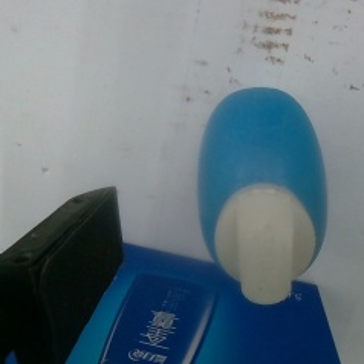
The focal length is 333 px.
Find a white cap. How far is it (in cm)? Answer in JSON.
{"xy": [266, 247], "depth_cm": 10.1}
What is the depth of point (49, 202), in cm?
31.5
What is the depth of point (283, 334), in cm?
24.0
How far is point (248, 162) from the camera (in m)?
0.12
